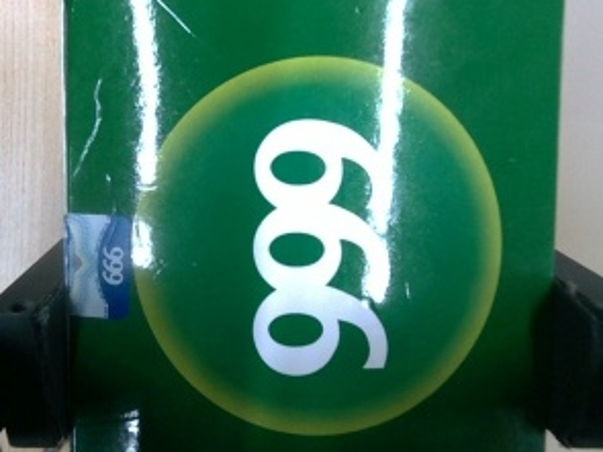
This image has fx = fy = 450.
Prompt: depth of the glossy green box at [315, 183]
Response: Around 2.8 inches.

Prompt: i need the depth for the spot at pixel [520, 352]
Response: Around 3.1 inches.

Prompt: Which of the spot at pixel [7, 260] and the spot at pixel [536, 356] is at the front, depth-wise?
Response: The spot at pixel [536, 356].

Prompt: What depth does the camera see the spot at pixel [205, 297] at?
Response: Around 2.8 inches.

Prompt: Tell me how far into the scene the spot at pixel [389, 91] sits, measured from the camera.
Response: Around 2.8 inches.

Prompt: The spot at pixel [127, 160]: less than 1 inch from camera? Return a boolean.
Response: False

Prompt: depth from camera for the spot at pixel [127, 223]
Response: Around 2.7 inches.

